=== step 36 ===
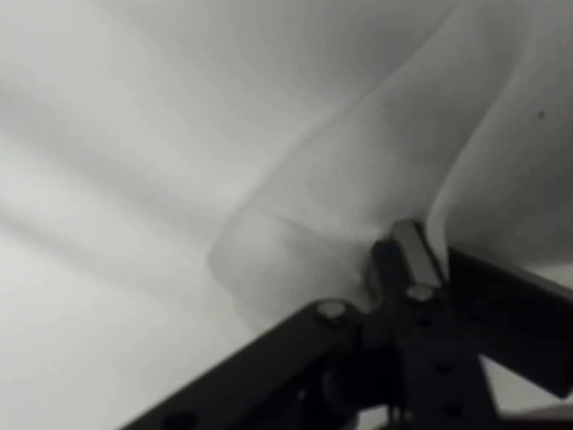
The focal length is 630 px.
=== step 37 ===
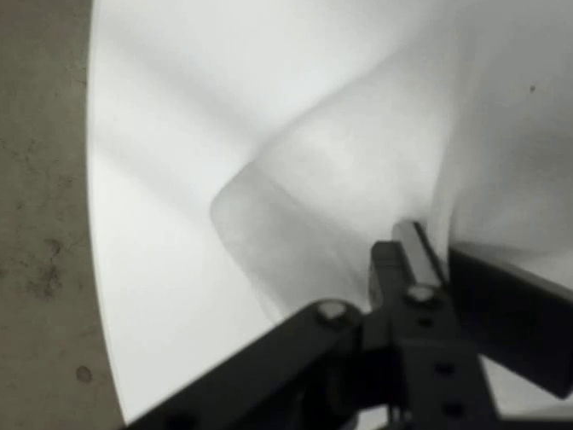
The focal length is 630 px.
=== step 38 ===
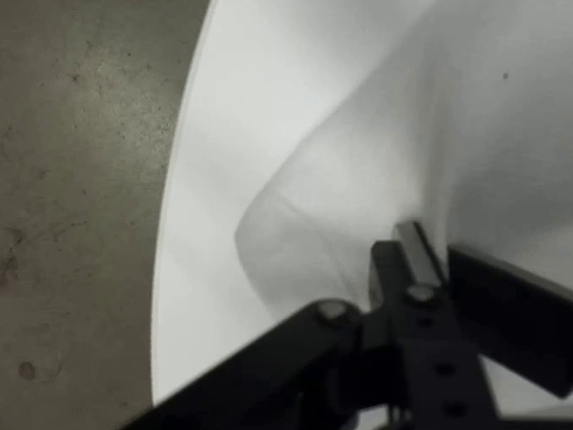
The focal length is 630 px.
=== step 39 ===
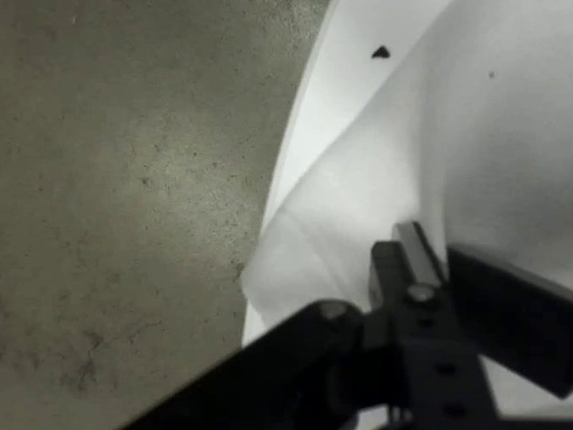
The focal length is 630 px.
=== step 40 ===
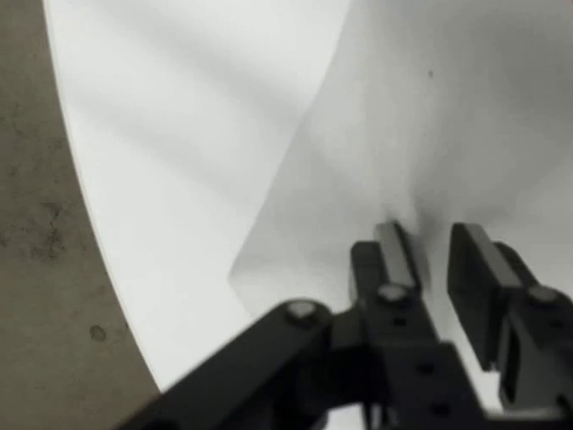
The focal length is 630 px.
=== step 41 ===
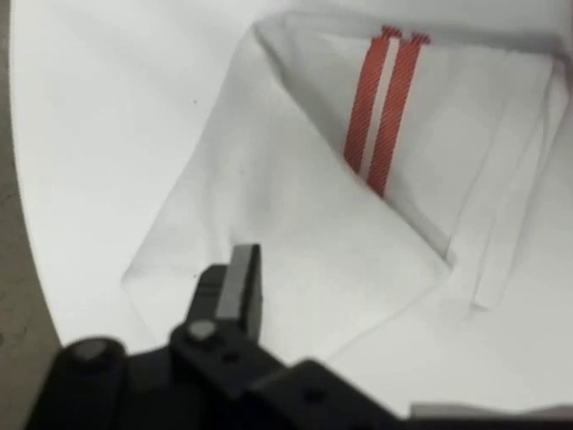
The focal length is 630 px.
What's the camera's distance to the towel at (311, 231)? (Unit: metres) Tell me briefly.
0.332 meters.
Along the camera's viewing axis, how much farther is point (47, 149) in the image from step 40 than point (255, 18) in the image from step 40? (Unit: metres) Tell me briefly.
About 0.846 meters further away.
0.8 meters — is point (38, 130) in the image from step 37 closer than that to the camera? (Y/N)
N
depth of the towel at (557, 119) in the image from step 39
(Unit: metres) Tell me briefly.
It's roughly 0.160 meters from the lens.
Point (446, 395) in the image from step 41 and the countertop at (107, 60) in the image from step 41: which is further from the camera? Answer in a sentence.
Point (446, 395) in the image from step 41 is the farther one.
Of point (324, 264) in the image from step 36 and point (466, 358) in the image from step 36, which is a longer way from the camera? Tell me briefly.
Point (324, 264) in the image from step 36.
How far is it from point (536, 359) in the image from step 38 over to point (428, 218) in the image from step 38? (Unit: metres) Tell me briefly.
It comes to 0.046 meters.
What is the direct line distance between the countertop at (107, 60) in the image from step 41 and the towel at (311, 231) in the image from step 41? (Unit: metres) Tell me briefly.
Somewhere around 0.132 meters.
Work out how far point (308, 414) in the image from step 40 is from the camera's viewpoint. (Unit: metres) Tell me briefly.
Its depth is about 0.114 meters.
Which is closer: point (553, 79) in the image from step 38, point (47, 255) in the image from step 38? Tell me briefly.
Point (553, 79) in the image from step 38 is closer.
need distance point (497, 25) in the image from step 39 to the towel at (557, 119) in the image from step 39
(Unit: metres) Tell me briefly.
Estimated: 0.030 meters.
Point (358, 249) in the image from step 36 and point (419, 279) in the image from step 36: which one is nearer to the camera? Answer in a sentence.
The nearer one is point (419, 279) in the image from step 36.
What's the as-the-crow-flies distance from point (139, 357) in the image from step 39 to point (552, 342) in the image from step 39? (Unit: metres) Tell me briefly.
About 1.024 meters.
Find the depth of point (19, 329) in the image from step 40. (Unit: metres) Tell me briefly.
Depth: 1.214 meters.
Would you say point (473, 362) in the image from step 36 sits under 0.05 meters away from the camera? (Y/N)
N
